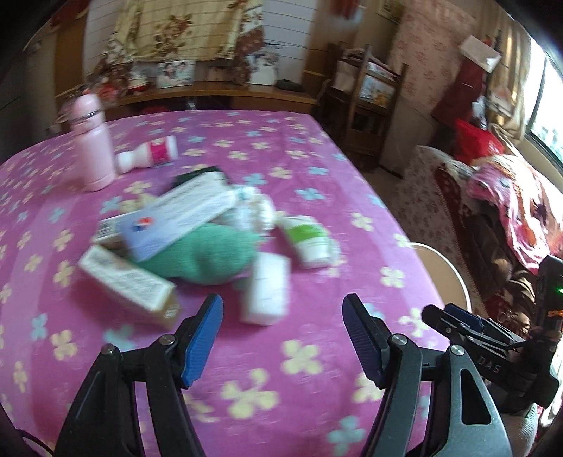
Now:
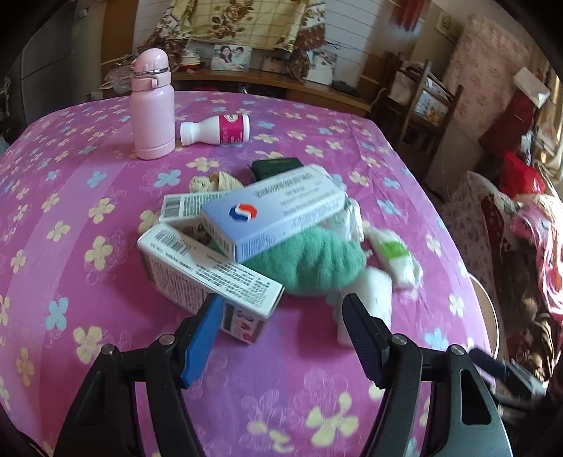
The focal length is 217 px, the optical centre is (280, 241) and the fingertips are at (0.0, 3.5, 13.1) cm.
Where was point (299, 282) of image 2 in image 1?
[199, 273]
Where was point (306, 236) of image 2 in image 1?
[196, 234]
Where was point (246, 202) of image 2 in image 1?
[146, 215]
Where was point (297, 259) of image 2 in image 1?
[191, 253]
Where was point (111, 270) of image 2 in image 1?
[74, 285]
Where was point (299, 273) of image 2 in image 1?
[195, 265]
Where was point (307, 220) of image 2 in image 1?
[194, 220]
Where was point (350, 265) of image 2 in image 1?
[237, 253]
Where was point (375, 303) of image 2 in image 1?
[264, 284]
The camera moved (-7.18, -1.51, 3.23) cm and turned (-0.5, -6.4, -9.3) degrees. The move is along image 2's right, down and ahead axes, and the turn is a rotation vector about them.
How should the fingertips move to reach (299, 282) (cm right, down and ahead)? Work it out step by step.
Same point in image 1: (199, 273)
Lens distortion: too large to triangulate
Estimated depth: about 16.1 cm
Right of the camera = (x - centre x) * depth / focal length = (299 - 280) * 16.1 / 217 = 1.4 cm
Down from the camera = (y - centre y) * depth / focal length = (282 - 241) * 16.1 / 217 = 3.0 cm
From the fingertips = (right, down, depth) - fingertips = (1.4, 3.0, 16.1) - (0.0, 3.5, 13.1) = (1.4, -0.5, 3.0) cm
If I closed now, would that point be between the fingertips? no
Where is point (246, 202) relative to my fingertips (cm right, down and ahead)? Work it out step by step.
Same point in image 1: (146, 215)
Lens distortion: too large to triangulate
Estimated depth: about 14.3 cm
Right of the camera = (x - centre x) * depth / focal length = (246 - 280) * 14.3 / 217 = -2.2 cm
Down from the camera = (y - centre y) * depth / focal length = (202 - 241) * 14.3 / 217 = -2.6 cm
From the fingertips = (right, down, depth) - fingertips = (-2.2, -2.6, 14.3) - (0.0, 3.5, 13.1) = (-2.2, -6.1, 1.2) cm
If I closed now, would that point be between the fingertips? no
